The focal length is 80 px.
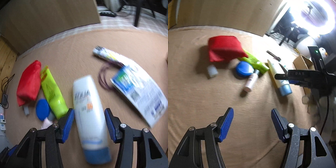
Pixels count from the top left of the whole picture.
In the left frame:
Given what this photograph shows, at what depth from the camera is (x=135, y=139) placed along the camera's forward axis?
5.5 centimetres

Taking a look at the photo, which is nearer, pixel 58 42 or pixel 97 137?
pixel 97 137

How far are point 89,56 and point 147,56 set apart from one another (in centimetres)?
12.6

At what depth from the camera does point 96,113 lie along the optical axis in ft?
0.321

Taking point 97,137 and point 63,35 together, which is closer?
point 97,137

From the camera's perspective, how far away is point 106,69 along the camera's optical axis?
0.142 m

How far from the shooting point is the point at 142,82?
0.101m

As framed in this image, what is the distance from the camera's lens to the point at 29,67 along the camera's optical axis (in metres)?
0.183

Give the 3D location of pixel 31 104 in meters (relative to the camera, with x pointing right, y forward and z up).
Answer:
(-0.155, 0.191, -0.058)

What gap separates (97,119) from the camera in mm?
94

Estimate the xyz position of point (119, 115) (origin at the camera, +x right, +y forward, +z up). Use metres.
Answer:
(0.055, 0.109, -0.049)

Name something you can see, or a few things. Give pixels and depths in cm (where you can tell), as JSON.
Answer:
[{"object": "red pouch", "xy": [29, 83], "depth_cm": 15.4}, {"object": "patterned tube", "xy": [105, 53], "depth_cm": 14.4}, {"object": "green tube", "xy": [52, 93], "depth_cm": 15.0}, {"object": "blue round lid", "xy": [43, 109], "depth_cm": 15.2}, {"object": "purple hair band", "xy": [104, 79]}, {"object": "white printed packet", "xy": [140, 90], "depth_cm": 9.9}]

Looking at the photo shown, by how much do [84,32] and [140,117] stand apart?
0.256m

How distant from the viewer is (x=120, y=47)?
0.481 feet

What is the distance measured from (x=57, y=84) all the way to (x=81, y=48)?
103mm

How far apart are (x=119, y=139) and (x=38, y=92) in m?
0.208

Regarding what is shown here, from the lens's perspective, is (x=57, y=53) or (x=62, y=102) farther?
(x=57, y=53)

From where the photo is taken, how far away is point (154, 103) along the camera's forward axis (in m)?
0.086
